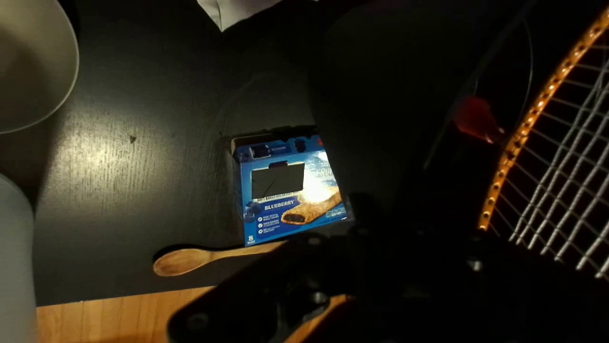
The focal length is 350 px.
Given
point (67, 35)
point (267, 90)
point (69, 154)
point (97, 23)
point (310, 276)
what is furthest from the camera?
point (267, 90)

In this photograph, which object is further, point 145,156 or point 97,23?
point 145,156

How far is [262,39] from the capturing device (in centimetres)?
48.1

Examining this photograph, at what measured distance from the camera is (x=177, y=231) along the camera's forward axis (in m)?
0.53

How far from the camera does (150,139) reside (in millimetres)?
461

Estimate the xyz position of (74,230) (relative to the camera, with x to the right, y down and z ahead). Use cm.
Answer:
(-30.6, 7.5, 46.0)

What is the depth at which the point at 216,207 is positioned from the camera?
54.6 centimetres

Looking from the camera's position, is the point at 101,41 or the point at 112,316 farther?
the point at 112,316

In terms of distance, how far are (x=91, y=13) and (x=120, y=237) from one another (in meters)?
0.29

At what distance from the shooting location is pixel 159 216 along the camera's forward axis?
1.666 feet

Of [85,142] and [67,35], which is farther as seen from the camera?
[85,142]

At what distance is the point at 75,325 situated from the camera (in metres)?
0.51

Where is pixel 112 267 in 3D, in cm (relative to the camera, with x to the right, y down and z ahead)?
(-27.9, 13.6, 50.3)

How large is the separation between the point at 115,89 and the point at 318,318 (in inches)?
16.08

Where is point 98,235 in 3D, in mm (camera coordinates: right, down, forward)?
(-284, 84, 476)

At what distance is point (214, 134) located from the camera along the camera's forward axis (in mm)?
501

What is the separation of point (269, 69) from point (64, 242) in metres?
0.36

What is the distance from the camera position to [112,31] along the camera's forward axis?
1.303 ft

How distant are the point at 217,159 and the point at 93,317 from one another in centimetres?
29.7

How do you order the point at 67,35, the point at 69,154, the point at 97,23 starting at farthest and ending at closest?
the point at 69,154
the point at 97,23
the point at 67,35

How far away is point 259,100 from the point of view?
51.3 cm

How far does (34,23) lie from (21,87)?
2.66 inches

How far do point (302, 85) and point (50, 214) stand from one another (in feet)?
1.25
